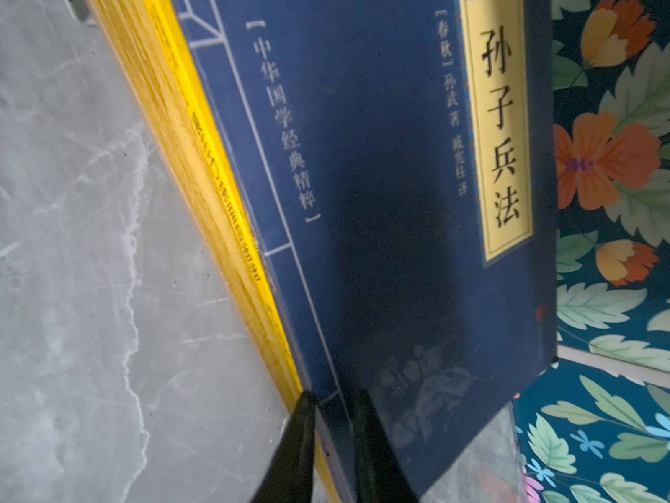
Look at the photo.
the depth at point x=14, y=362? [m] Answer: The distance from the camera to point x=14, y=362 is 0.104 metres.
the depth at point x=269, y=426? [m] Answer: The distance from the camera to point x=269, y=426 is 0.164 metres.
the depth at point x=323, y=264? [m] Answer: The distance from the camera to point x=323, y=264 is 0.084 metres.
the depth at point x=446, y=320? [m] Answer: The distance from the camera to point x=446, y=320 is 0.112 metres.
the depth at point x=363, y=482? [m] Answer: The distance from the camera to point x=363, y=482 is 0.071 metres.
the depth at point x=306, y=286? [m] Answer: The distance from the camera to point x=306, y=286 is 0.083 metres.
